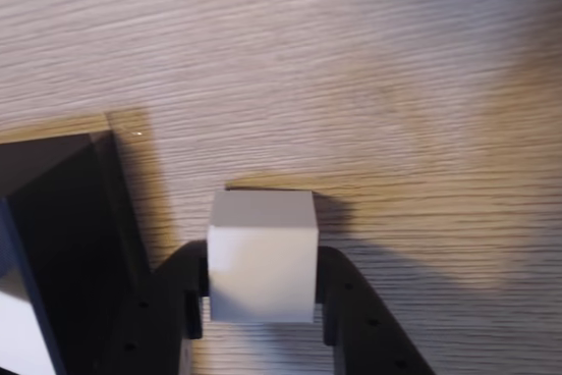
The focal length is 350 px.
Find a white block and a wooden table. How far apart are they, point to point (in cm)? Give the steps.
White block: at (264, 255), depth ≈ 11.5 cm
Wooden table: at (396, 93), depth ≈ 12.5 cm
Difference across the image ≈ 7.3 cm
Depth difference = 12.5 − 11.5 = 1.0 cm
Total distance = √(difference across the image² + depth difference²) = √(7.3² + 1.0²) = 7.4 cm
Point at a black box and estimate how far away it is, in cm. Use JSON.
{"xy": [60, 184], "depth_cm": 12.4}
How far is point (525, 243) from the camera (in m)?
0.124
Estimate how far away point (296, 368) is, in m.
0.158
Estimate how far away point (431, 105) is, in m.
0.123
